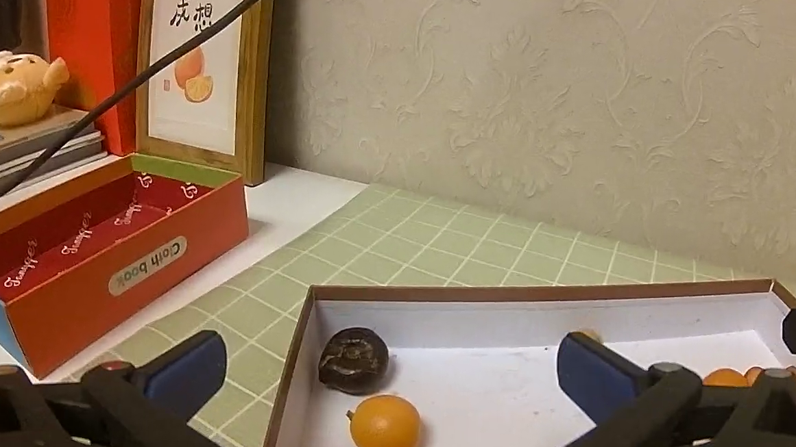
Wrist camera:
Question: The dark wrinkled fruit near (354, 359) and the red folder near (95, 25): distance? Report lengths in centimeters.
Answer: Roughly 63.4 cm.

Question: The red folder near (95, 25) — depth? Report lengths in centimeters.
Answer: Estimated at 60.7 cm.

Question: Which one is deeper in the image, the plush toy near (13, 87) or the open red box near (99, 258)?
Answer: The plush toy lies farther out.

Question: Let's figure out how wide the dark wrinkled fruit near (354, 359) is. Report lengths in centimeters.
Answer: Close to 3.8 cm.

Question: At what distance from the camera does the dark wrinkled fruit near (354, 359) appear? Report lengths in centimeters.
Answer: It's about 27.2 cm away.

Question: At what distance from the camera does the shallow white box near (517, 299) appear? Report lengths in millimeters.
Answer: Around 298 mm.

